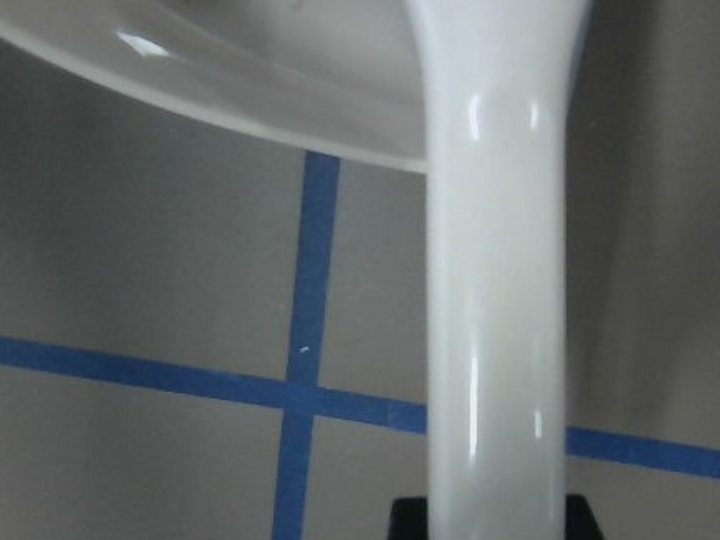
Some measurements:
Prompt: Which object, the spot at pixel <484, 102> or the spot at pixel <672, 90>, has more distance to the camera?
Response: The spot at pixel <672, 90>

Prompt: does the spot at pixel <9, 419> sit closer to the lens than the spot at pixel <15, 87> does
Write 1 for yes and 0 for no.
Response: 0

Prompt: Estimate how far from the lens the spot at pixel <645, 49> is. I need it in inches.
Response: 7.5 in

